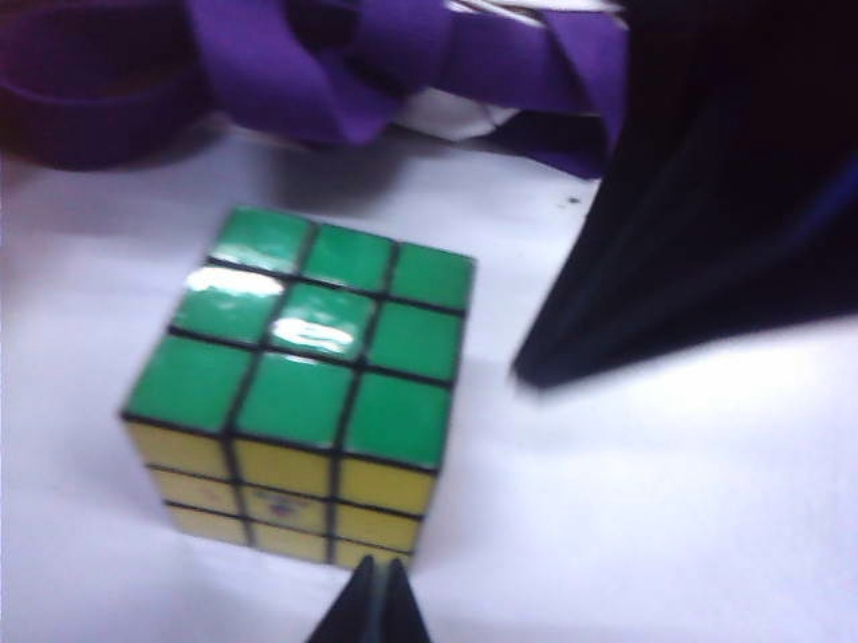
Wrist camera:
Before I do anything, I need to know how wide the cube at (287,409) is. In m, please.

Approximately 0.054 metres

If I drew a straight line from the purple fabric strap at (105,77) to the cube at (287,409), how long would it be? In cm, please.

Approximately 16.7 centimetres

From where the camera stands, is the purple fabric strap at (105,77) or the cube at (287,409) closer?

The cube

